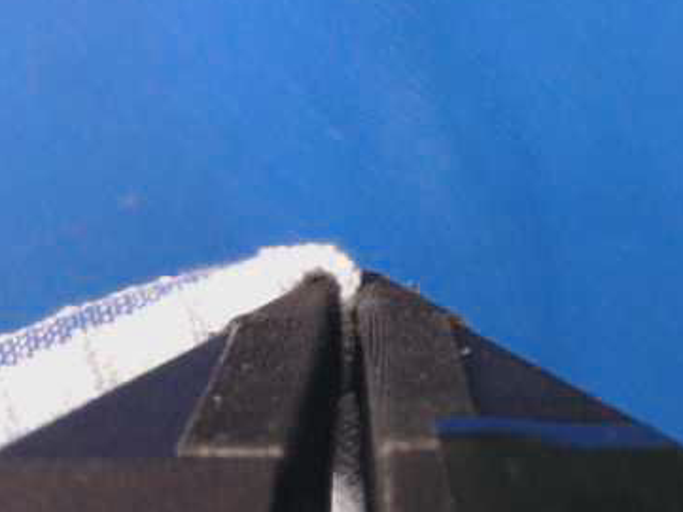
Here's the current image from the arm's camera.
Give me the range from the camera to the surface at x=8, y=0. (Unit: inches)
11.9

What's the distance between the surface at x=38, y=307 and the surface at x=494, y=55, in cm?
12.5

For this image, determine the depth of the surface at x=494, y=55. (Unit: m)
0.303

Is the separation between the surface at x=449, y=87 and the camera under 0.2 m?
No

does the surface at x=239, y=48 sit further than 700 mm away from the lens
No

